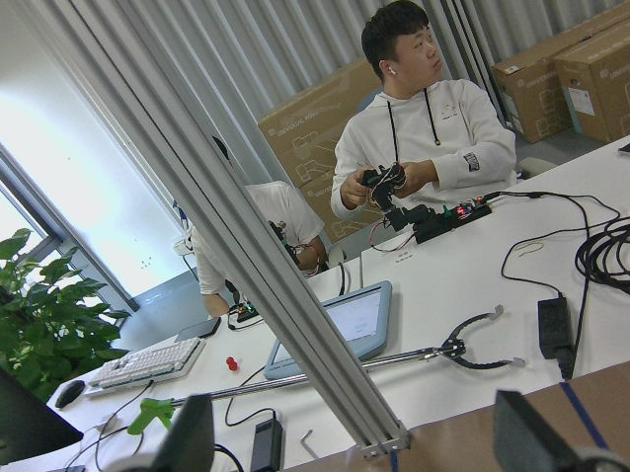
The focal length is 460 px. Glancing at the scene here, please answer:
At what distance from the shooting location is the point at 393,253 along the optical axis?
119.4 centimetres

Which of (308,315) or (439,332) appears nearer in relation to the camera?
(308,315)

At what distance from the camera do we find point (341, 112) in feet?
9.351

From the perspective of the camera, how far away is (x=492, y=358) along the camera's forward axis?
75.8cm

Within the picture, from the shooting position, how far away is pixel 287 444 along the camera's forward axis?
0.827m

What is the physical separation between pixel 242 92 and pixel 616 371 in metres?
3.085

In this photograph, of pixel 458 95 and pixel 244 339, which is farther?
pixel 458 95

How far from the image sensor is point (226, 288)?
68.35 inches

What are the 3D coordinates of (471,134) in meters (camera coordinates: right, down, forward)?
(0.492, -0.318, 1.442)

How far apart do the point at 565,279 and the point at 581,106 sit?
217.0cm

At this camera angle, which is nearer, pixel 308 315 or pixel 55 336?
pixel 308 315

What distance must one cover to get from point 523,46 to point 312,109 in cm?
149.1

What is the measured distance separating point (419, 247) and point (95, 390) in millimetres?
1055

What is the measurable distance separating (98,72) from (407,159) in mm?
1164

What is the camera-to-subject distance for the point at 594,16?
114.60 inches

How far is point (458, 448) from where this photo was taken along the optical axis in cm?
57.3

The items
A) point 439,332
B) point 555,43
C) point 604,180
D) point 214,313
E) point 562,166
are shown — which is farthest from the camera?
point 555,43

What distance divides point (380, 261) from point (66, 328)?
2304 millimetres

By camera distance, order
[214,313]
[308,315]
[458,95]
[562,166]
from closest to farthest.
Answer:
[308,315] → [562,166] → [458,95] → [214,313]

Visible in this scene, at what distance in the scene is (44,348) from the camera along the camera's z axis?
2580 millimetres

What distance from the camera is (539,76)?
106.82 inches

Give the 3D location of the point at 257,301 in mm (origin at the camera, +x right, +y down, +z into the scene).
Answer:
(-64, 73, 512)

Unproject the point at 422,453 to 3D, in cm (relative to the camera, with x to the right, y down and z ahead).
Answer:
(13.8, 28.1, 59.2)
